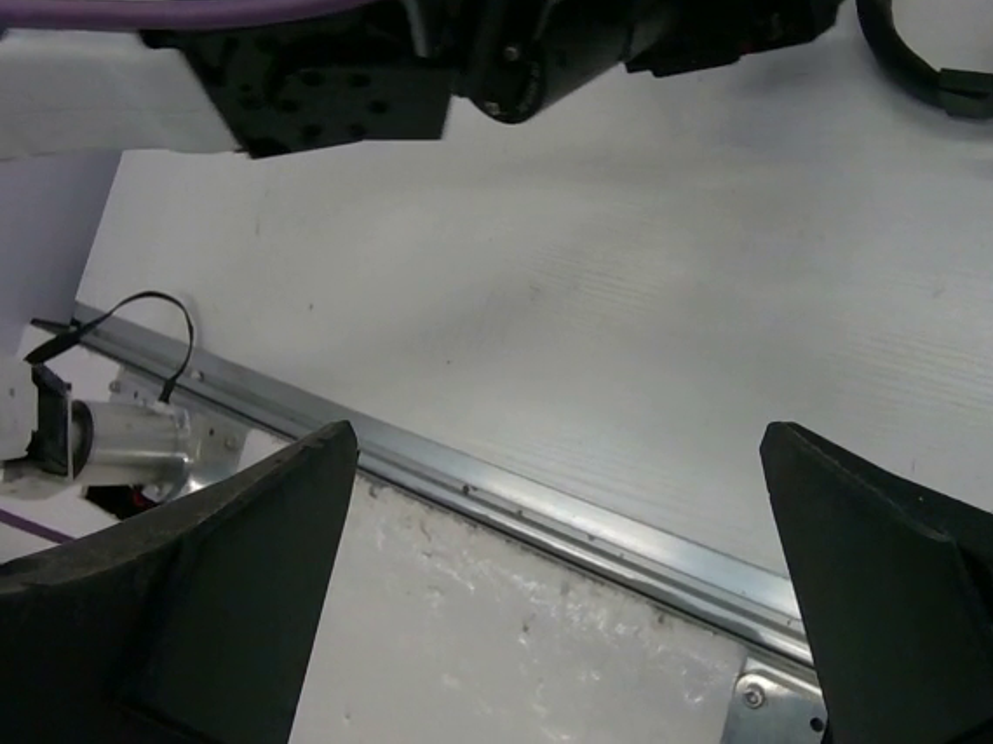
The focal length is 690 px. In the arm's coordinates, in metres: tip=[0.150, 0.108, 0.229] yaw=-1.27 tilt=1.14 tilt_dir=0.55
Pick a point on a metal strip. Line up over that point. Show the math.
Metal strip: pixel (575, 521)
Where the gripper would land: (780, 469)
Error right in the image ≈ -0.122 m
Error up in the image ≈ -0.027 m
Image right, in the arm's axes = (cos(yaw), sin(yaw)) = (cos(-1.27), sin(-1.27)) = (0.296, -0.955)
Image up, in the arm's axes = (-sin(yaw), cos(yaw)) = (0.955, 0.296)
Move = error right × image right + error up × image up = -0.122 × (0.296, -0.955) + (-0.027) × (0.955, 0.296) = (-0.062, 0.109) m
Goal = tip + move = (0.150, 0.108) + (-0.062, 0.109) = (0.088, 0.217) m
Length of the move = √((-0.062)² + 0.109²) = 0.125 m
Lined up already (within 0.02 m)? 0.125 ≥ 0.02, so no
